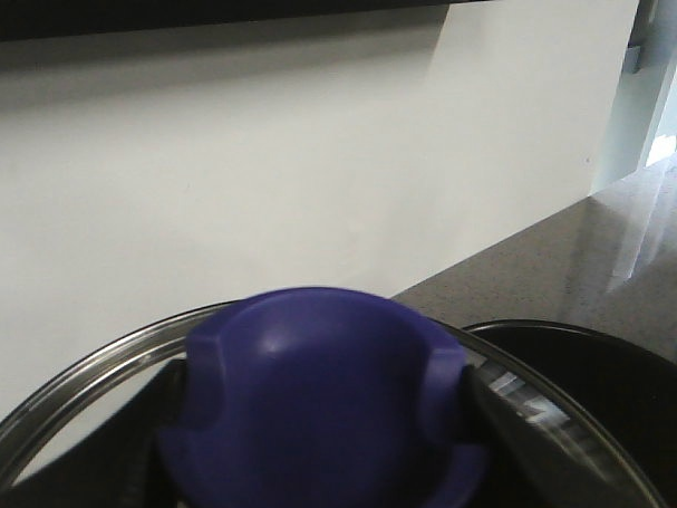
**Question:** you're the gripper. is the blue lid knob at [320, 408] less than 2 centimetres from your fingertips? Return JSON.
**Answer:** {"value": true}

